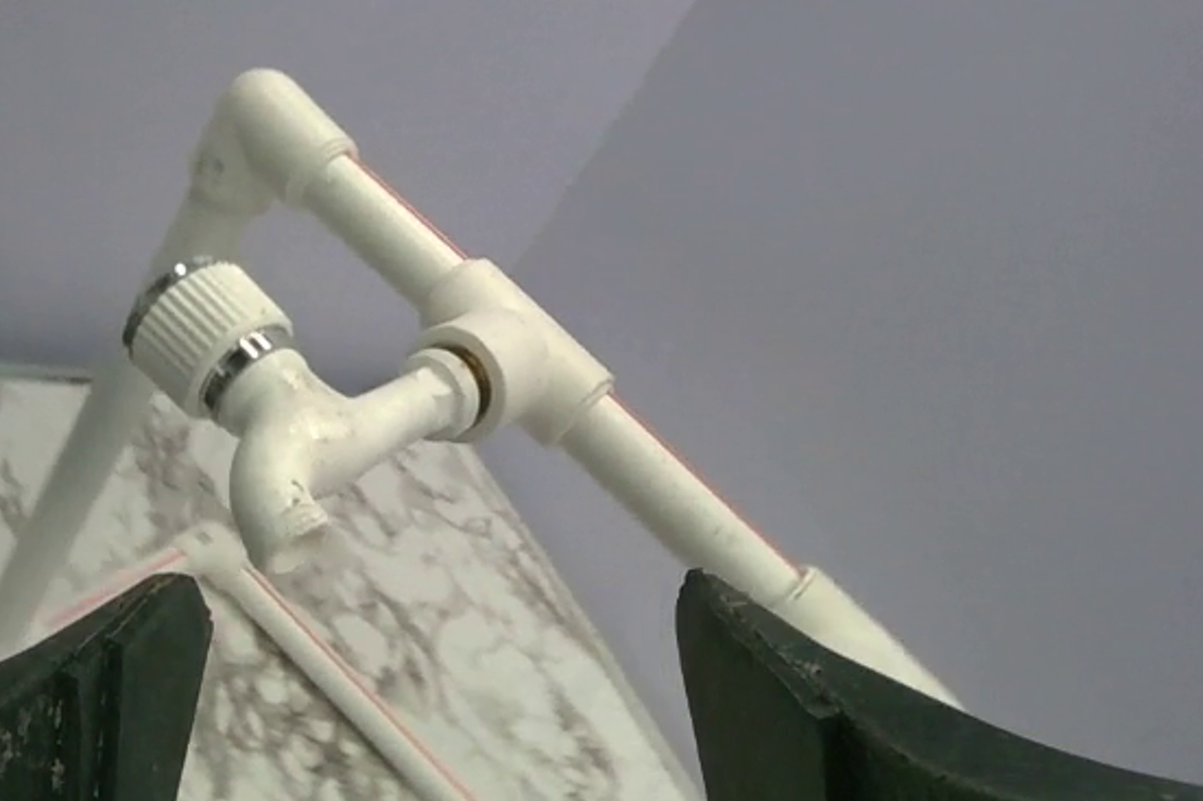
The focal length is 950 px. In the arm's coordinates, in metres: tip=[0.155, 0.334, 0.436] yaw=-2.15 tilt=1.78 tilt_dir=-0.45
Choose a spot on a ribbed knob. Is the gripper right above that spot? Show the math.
Ribbed knob: pixel (206, 306)
Going straight down, the gripper lands: below the picture
Offset right in the picture ≈ -0.051 m
Offset up in the picture ≈ 0.108 m
Picture right, in the arm's axes = (cos(yaw), sin(yaw)) = (cos(-2.15), sin(-2.15)) = (-0.547, -0.837)
Picture up, in the arm's axes = (-sin(yaw), cos(yaw)) = (0.837, -0.547)
Move = offset right × picture right + offset up × picture up = -0.051 × (-0.547, -0.837) + 0.108 × (0.837, -0.547) = (0.118, -0.016) m
New position = tip + move = (0.155, 0.334) + (0.118, -0.016) = (0.273, 0.318) m
Length of the move = √(0.118² + (-0.016)²) = 0.119 m
Lined up (within 0.02 m)? 0.119 ≥ 0.02, so no
